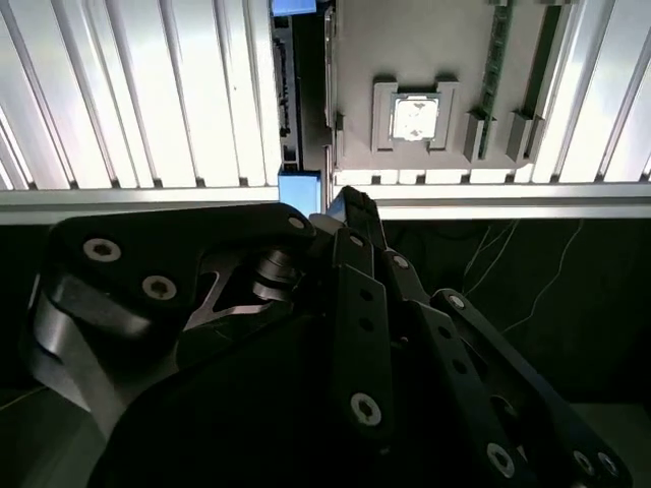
Q1. depth of the point at [238, 260]
A1. ~10.2 cm

Q2. Would you say the point at [435, 190] or the point at [349, 254] is farther from the camera?
A2. the point at [435, 190]

Q3. Compared with the point at [622, 70], is the point at [198, 387] closer to the camera? Reply YES or NO.
A3. YES

